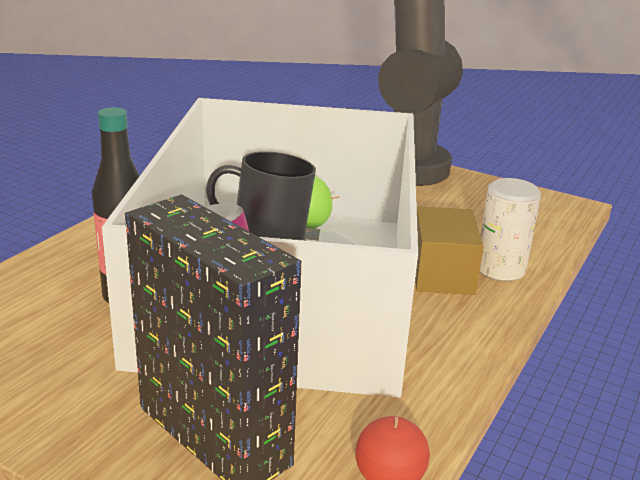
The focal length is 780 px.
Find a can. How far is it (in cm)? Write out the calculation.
Pixel: (508, 228)
Endpoints: (499, 280), (516, 179)
Size in pixels = √((516 - 499)² + (280 - 179)²) = 102 px
Physical size ≈ 13.1 cm
Distance = focal length × physical size / size in pixels = 780 × 13.1 / 102 = 100.2 cm
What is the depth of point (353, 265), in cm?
73.9
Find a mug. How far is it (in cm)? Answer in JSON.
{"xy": [271, 194], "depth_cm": 86.0}
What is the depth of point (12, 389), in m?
0.791
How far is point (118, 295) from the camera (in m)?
0.780
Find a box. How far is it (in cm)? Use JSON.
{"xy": [448, 251], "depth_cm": 96.2}
